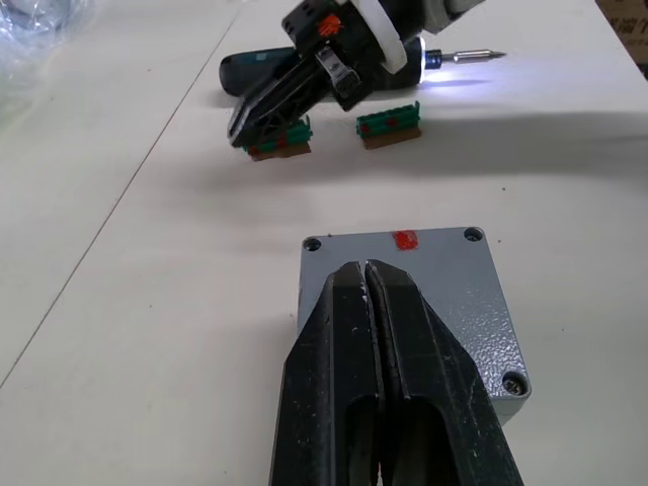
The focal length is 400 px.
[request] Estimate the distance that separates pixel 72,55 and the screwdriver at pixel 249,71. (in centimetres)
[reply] around 26.1 centimetres
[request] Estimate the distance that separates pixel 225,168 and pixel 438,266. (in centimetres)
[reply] around 19.4 centimetres
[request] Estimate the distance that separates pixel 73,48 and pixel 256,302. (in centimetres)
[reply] around 43.2 centimetres
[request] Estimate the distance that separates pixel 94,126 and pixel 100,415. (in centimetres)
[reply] around 26.9 centimetres
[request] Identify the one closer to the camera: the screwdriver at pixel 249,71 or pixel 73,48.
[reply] the screwdriver at pixel 249,71
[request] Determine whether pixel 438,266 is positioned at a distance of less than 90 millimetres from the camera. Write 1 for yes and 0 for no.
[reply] 0
